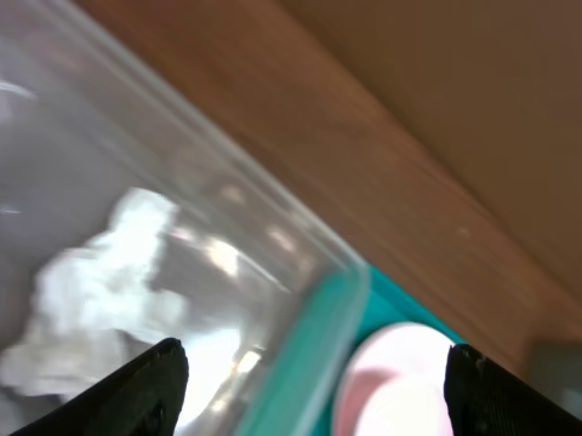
To line up with the teal tray at (393, 308), the gripper must shift right.
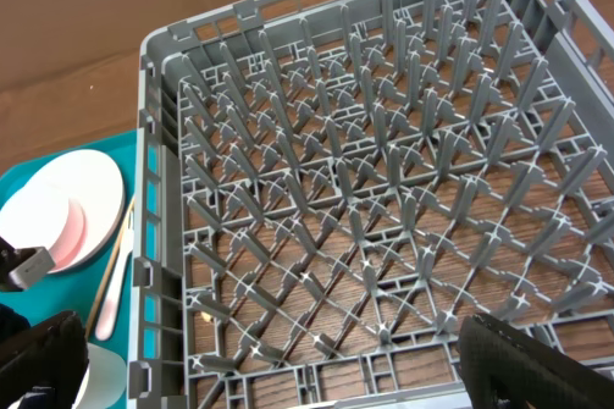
To line up with the white fork, the gripper must shift left.
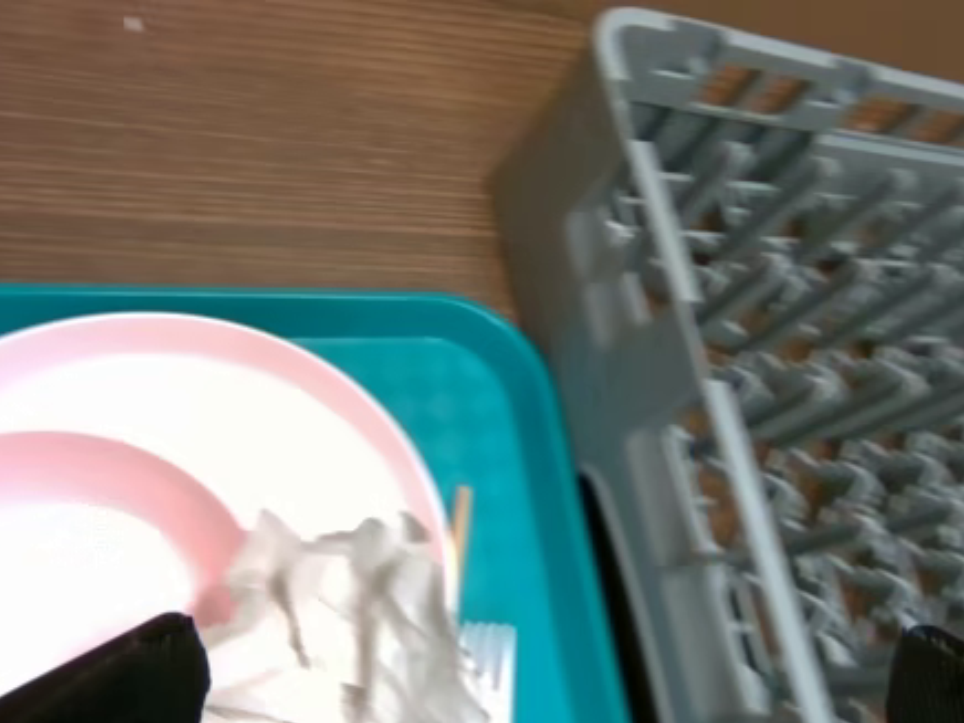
To line up with the pale pink plate at (186, 385), the gripper must shift left.
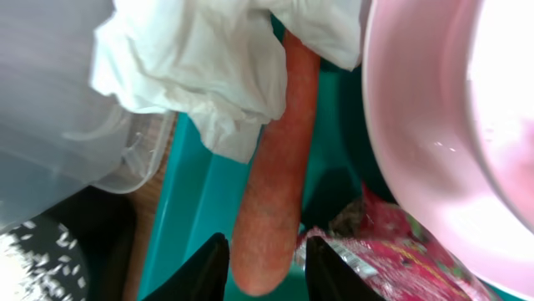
To line up with the white napkin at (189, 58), the gripper must shift left.
